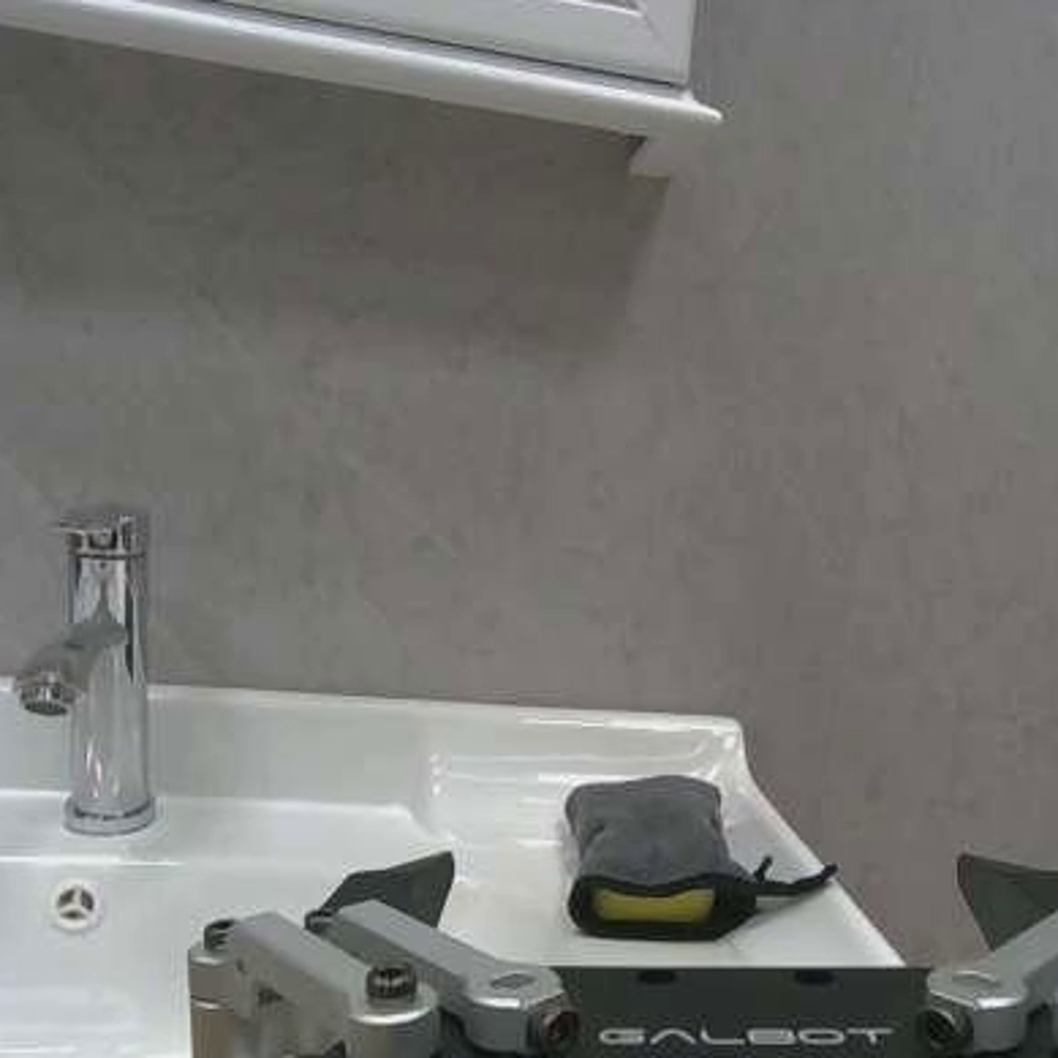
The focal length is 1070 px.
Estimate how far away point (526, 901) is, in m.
0.615
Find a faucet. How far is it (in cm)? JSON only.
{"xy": [85, 675], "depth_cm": 53.5}
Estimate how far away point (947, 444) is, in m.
0.783
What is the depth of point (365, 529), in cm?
70.9
